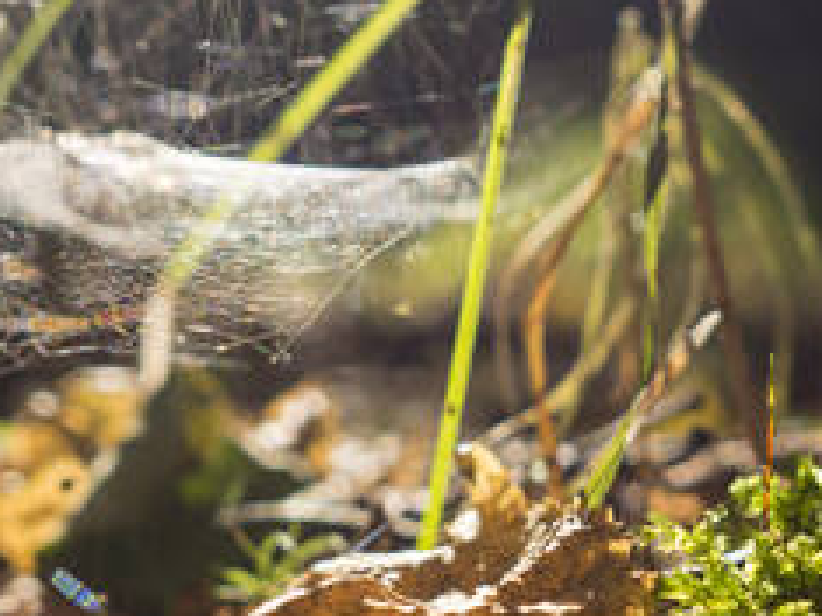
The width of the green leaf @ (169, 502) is 3.3 centimeters.
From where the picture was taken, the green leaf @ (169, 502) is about 25.9 centimeters away.
